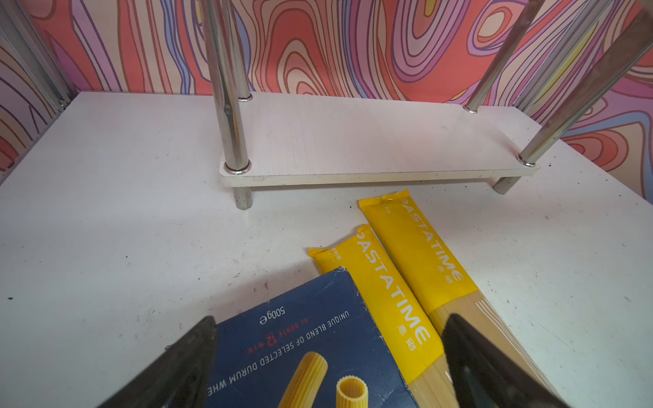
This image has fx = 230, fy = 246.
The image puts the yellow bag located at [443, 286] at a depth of 25.5 centimeters.
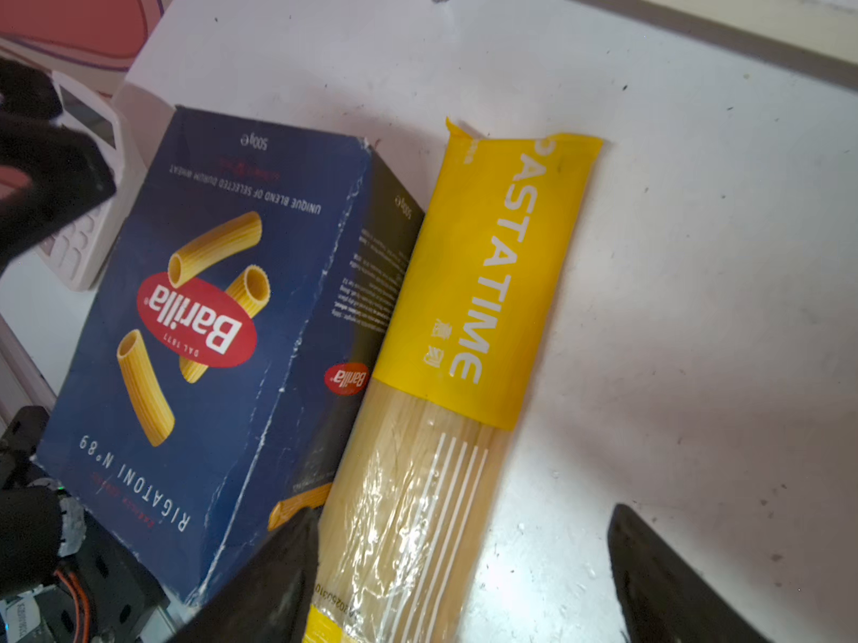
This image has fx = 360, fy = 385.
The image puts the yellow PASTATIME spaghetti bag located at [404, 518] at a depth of 17.3 centimeters.
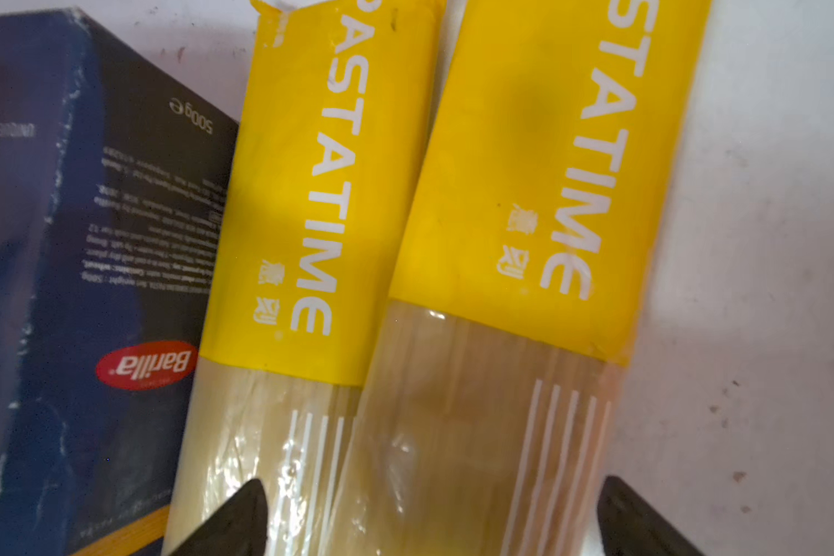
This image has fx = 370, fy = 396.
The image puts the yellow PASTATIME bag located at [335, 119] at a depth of 13.8 centimeters.
